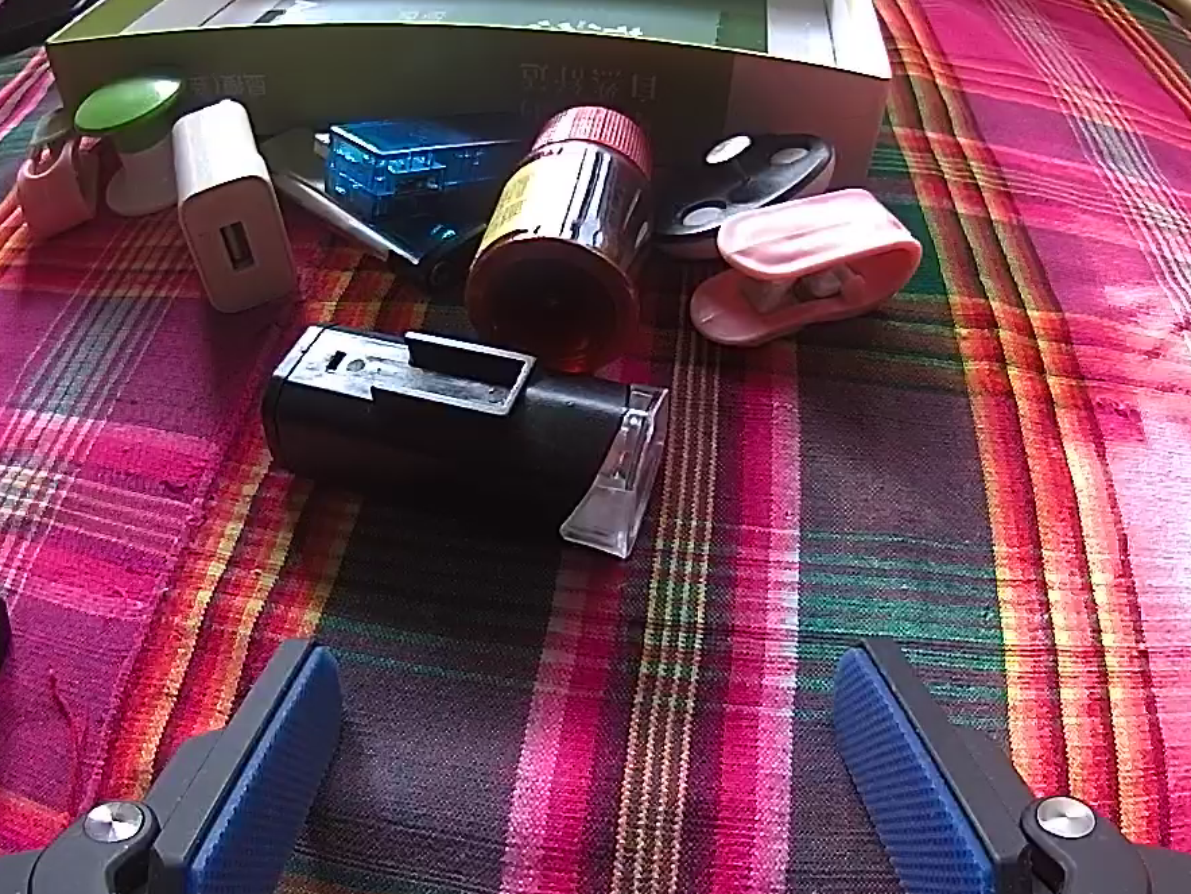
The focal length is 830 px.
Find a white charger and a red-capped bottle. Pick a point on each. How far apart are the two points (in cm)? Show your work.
White charger: at (222, 188), depth ≈ 15.0 cm
Red-capped bottle: at (553, 285), depth ≈ 14.2 cm
Difference in the image plane ≈ 7.1 cm
Depth difference = 15.0 − 14.2 = 0.8 cm
Total distance = √(difference in the image plane² + depth difference²) = √(7.1² + 0.8²) = 7.1 cm
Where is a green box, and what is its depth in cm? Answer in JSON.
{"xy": [709, 16], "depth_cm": 25.9}
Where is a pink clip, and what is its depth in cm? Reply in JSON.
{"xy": [806, 260], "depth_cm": 14.6}
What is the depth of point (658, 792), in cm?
11.1
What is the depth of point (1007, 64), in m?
0.253
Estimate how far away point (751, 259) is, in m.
0.144
